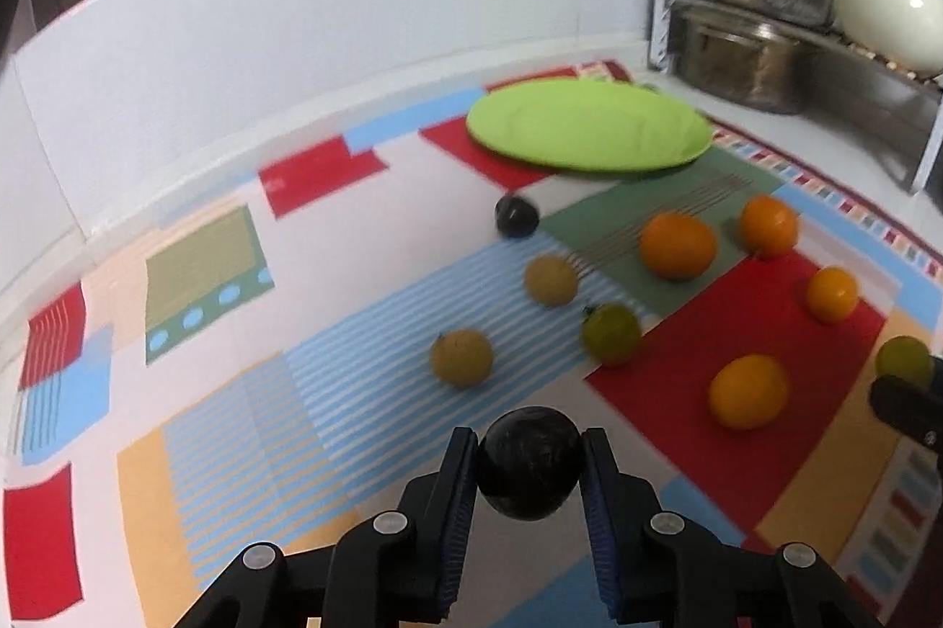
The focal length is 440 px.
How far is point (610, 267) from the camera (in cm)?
25.1
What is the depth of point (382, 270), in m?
0.255
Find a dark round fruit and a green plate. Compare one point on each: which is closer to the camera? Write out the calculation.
Dark round fruit: pixel (530, 455), depth ≈ 10.3 cm
Green plate: pixel (554, 123), depth ≈ 38.3 cm
Comparison: 10.3 < 38.3
Closer: dark round fruit
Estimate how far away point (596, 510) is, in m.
0.092
